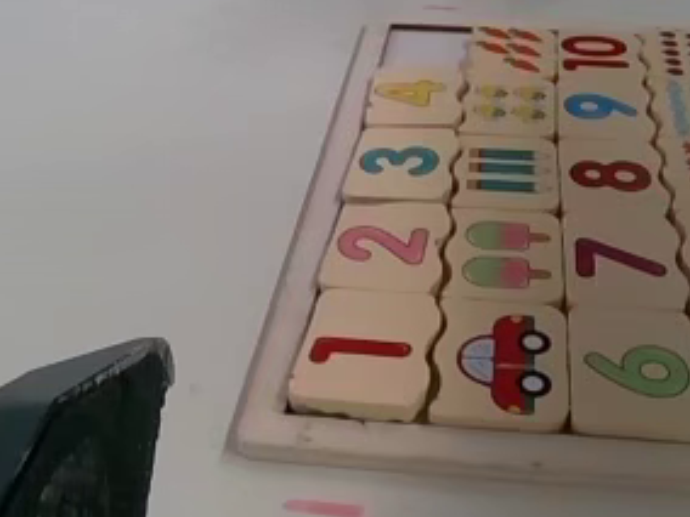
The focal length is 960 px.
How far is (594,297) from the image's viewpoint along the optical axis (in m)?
0.216

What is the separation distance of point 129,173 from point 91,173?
1.1 centimetres

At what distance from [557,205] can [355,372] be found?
0.259ft

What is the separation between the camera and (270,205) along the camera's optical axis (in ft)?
0.840

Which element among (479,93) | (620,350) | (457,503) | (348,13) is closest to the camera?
(457,503)

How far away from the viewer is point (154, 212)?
0.256 meters

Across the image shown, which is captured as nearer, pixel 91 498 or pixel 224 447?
pixel 91 498

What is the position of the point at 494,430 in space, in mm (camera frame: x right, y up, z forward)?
(30, -34, 190)

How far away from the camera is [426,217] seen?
0.795ft

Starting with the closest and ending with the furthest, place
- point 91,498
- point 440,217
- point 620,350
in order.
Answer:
point 91,498, point 620,350, point 440,217

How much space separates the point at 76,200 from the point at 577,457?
15.1 centimetres

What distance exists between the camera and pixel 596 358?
0.658 ft

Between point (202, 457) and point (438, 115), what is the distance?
13.5cm

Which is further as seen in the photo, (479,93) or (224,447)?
(479,93)

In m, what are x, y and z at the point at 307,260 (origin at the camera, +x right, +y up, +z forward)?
(-0.009, -0.001, 0.234)

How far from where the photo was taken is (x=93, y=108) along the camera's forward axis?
0.301m

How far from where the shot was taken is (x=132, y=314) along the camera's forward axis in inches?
8.82

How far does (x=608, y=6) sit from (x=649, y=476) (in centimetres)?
22.5

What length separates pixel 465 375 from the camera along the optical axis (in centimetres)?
19.8

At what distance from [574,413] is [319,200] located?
9.6cm

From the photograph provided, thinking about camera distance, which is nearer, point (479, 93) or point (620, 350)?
point (620, 350)

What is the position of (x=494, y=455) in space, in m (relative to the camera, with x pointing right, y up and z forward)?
(0.029, -0.038, 0.184)

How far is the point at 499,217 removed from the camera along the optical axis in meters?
0.242
